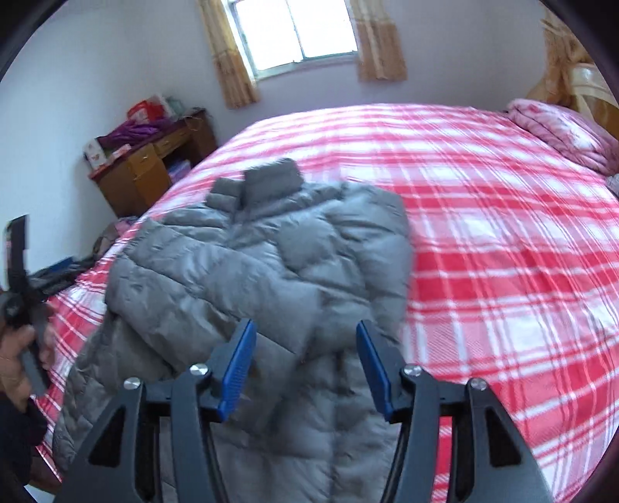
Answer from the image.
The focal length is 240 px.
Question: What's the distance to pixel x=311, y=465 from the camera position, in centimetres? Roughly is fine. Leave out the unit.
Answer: 12

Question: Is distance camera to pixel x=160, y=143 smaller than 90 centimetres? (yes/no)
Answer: No

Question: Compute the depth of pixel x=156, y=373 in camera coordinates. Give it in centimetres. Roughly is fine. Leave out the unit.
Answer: 19

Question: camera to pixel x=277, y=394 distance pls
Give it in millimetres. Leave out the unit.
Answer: 157

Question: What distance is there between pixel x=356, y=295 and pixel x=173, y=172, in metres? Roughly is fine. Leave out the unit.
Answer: 1.98

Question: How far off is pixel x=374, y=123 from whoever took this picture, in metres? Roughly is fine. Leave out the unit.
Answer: 0.71

